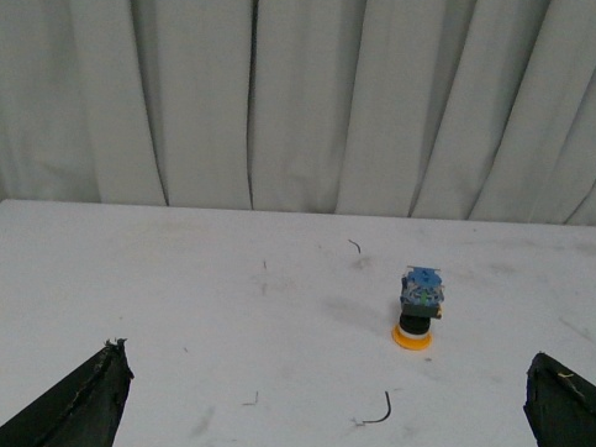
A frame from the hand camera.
In the real scene, the surface at column 592, row 264 and the surface at column 51, row 245 are separated by 0.688 m, point to point.
In the real scene, the surface at column 353, row 232 and the surface at column 16, row 157 are separated by 0.473 m, point to point.
In the real scene, the surface at column 397, row 343 and the surface at column 547, row 289 are separated by 0.222 m, point to point.
Of the surface at column 592, row 264 and the surface at column 397, row 343, the more remote from the camera is the surface at column 592, row 264.
The z-distance from the camera to the surface at column 175, row 290 is 0.537 m.
Looking through the camera, the surface at column 353, row 232 is about 0.676 m away.
